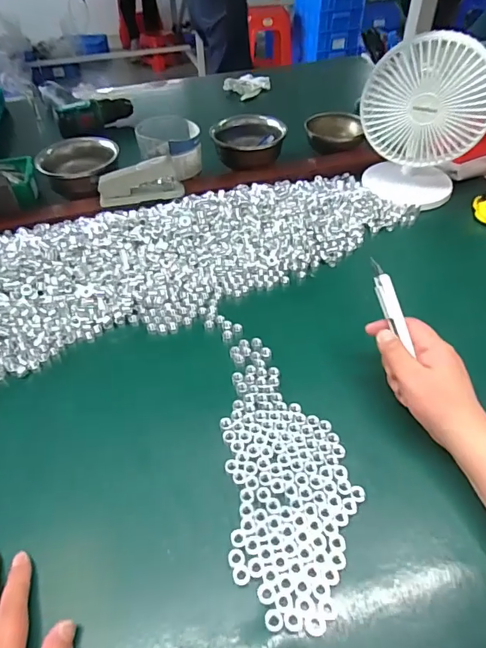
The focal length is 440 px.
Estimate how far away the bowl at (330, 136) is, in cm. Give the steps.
Endpoints: (305, 132), (363, 133)
Real span: about 10.5 cm
Span in the image = sqrt((363 - 305)^2 + (133 - 132)^2) = 58 px
Distance = focal length * real span / span in the image = 440 * 10.5 / 58 = 79.7 cm
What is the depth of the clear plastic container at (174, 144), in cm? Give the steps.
Endpoints: (138, 146), (201, 146)
Real span: about 10.3 cm
Span in the image = 201 - 138 = 63 px
Distance = focal length * real span / span in the image = 440 * 10.3 / 63 = 71.9 cm
